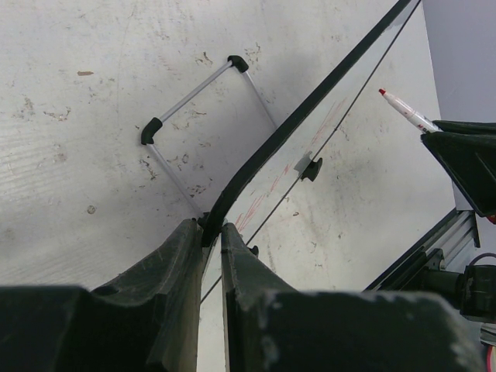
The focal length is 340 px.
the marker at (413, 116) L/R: right
